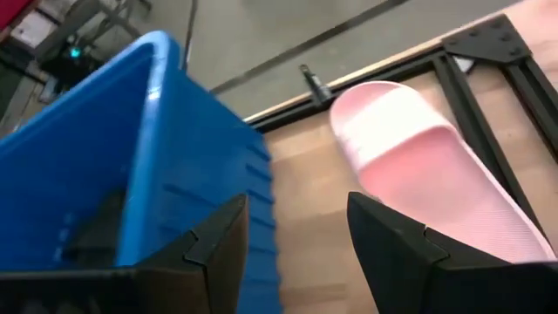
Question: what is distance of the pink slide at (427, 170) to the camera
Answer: 26.7 cm

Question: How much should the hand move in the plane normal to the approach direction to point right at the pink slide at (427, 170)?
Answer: 13.1 cm right, 5.2 cm down

